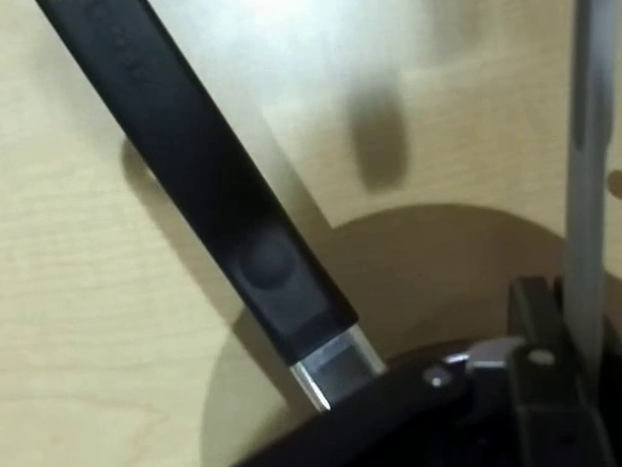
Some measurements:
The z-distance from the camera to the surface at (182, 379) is 33.7 centimetres.
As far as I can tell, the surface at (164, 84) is 25.5 centimetres from the camera.
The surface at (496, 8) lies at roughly 34.9 centimetres from the camera.
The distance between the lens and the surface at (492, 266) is 33.5 centimetres.
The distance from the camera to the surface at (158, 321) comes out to 34.0 centimetres.
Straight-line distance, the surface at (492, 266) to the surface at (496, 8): 12.3 centimetres.
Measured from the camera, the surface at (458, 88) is 34.6 centimetres away.
